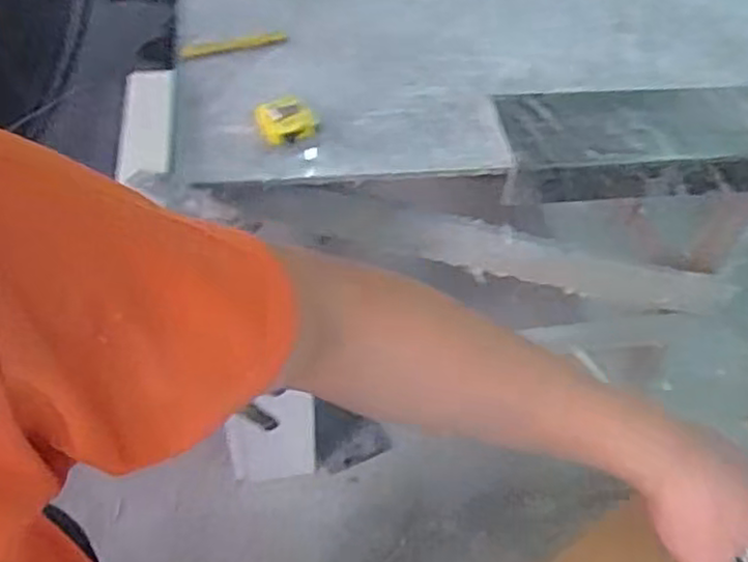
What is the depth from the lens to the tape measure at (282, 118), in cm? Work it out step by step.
Edges: (254, 121), (318, 121)
Actual span parallel to the image plane ≈ 7.5 cm
Span in pixels = 318 - 254 = 64 px
Focal length ≈ 740 px
Depth = focal length * actual span / span in pixels = 740 * 7.5 / 64 = 86.7 cm
